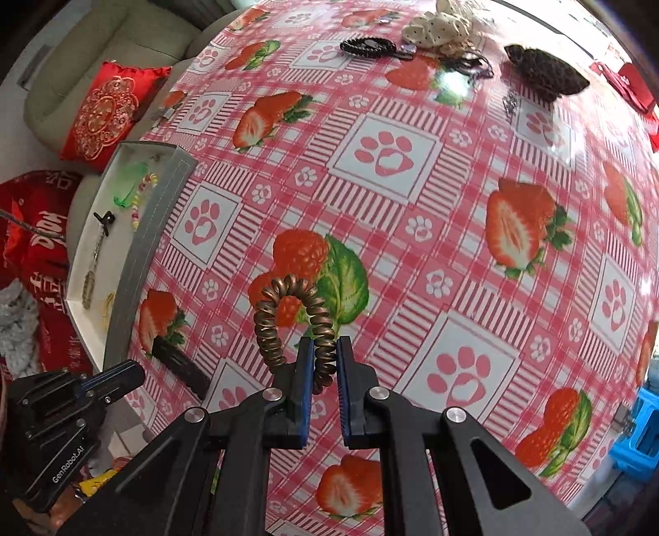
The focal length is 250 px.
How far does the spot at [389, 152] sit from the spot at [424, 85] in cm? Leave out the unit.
9.9
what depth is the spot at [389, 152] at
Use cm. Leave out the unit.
17.8
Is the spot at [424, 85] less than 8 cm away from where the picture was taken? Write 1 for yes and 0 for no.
0
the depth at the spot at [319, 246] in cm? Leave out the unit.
18.5
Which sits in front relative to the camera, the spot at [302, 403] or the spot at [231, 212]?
spot at [302, 403]
